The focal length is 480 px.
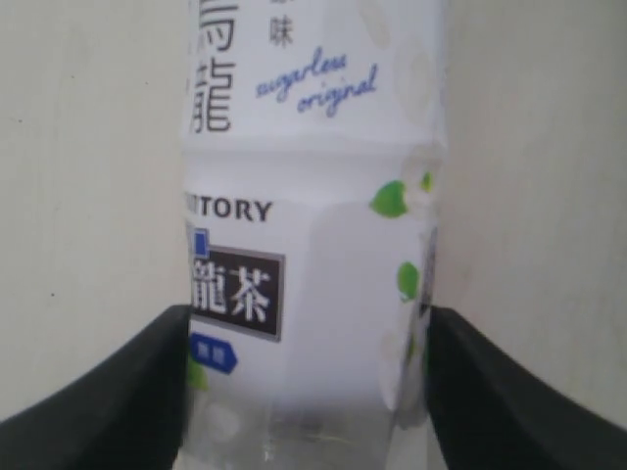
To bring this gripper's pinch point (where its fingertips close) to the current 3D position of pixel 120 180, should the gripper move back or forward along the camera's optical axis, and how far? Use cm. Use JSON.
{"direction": "forward", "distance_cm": 5.3}

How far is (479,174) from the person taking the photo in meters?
0.139

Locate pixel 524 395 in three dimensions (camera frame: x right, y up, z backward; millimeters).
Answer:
(35, -30, -79)

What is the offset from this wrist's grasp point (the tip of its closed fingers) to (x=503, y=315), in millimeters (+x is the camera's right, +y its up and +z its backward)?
(54, 2, -21)

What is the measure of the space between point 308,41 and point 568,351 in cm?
11.2

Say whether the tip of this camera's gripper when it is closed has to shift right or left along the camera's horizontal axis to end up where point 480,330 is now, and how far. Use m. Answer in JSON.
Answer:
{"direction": "right", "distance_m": 0.048}

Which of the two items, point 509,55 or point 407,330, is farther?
point 509,55

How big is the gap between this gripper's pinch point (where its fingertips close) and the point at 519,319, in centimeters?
6.1

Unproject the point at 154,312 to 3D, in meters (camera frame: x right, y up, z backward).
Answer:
(-0.056, -0.036, -0.173)

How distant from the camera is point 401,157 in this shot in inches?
3.63

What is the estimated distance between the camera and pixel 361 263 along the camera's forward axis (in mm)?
91

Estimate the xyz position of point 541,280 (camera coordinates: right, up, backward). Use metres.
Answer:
(0.065, -0.019, -0.137)

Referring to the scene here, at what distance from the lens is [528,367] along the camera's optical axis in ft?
0.460

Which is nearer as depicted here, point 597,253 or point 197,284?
point 197,284

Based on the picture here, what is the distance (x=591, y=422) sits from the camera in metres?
0.072

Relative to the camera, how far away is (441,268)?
0.473 feet

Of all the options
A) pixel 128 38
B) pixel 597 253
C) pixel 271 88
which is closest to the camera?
pixel 271 88

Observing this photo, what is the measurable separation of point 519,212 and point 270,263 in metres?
0.082

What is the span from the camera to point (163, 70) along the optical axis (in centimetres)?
16.4

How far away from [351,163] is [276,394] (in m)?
0.046

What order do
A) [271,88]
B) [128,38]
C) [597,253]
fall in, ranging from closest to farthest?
1. [271,88]
2. [597,253]
3. [128,38]

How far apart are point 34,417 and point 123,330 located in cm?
11.2

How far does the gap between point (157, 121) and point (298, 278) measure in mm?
102

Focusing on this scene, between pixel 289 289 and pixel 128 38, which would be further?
pixel 128 38

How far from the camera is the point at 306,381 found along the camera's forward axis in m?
0.091

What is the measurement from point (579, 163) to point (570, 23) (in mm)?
37

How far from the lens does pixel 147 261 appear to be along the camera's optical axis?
17.2cm
